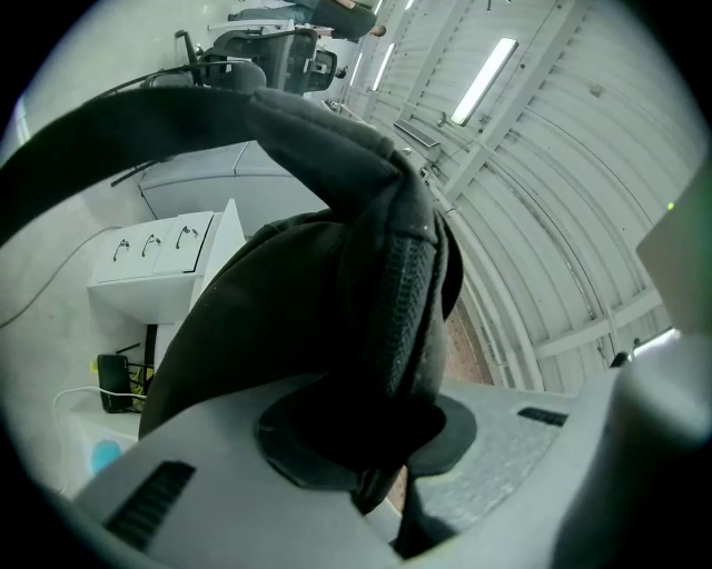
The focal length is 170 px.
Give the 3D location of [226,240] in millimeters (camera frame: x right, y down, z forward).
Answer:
(-509, -166, 552)

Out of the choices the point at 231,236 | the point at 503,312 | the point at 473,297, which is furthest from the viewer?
the point at 473,297

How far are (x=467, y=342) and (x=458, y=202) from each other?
1659mm

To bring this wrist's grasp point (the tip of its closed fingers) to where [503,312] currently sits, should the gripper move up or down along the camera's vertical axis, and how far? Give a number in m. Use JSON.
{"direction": "down", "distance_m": 0.198}

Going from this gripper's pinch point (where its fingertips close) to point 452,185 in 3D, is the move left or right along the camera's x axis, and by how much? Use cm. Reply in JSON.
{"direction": "right", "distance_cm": 110.4}

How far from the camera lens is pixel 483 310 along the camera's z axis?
50.97 inches

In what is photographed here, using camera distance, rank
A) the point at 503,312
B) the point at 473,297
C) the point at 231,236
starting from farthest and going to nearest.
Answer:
the point at 473,297 > the point at 503,312 > the point at 231,236

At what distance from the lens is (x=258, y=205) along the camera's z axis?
0.91m

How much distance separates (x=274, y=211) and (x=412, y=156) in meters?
2.12

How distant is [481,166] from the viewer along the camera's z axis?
4.605ft

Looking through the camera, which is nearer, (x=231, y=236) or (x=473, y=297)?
(x=231, y=236)

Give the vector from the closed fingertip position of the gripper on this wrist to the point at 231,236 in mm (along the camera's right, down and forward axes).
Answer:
(-539, -254, 498)

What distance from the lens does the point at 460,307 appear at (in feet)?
4.85

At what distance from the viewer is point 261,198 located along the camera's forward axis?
0.88 meters

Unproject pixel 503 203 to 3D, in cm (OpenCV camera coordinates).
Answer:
(150.5, -81.4, 130.5)

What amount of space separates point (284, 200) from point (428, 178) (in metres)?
1.79

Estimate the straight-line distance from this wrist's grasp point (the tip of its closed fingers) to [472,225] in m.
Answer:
2.19

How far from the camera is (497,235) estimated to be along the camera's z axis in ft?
4.63

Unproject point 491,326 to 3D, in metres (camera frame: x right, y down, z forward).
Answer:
(1.180, 0.381, 1.222)

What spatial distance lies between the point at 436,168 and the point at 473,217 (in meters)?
0.97

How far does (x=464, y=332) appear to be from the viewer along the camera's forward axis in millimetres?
1345

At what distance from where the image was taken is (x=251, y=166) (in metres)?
0.70

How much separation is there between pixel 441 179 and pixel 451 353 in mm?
2210

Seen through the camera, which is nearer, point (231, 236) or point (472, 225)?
point (231, 236)

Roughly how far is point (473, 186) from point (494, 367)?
1.96 meters

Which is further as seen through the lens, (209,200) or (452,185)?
(452,185)

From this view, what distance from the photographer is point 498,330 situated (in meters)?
1.15
